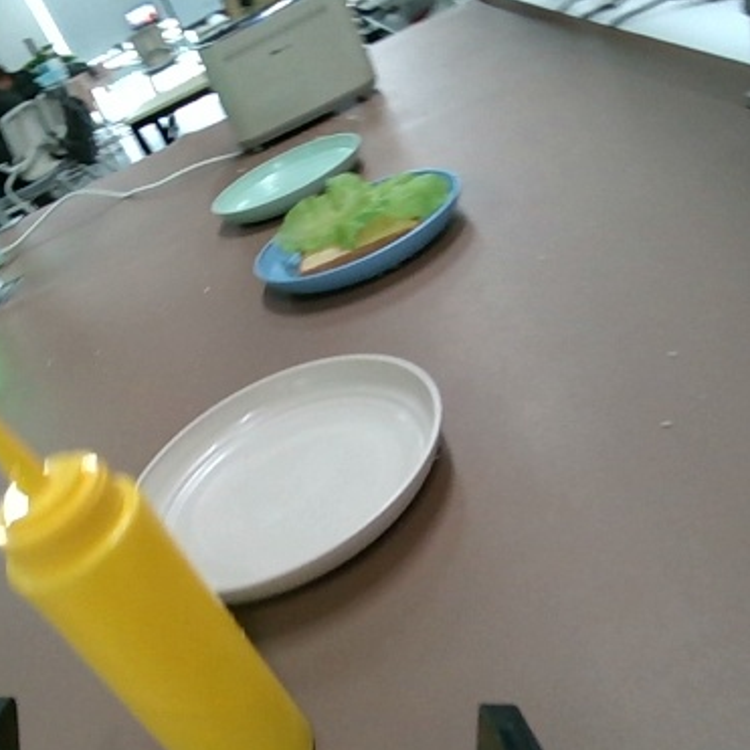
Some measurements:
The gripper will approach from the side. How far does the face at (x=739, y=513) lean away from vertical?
roughly 90°

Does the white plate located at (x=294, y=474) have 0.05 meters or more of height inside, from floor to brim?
no

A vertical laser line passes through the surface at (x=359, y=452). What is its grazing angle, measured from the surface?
roughly 88°

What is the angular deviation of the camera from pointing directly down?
roughly 62°

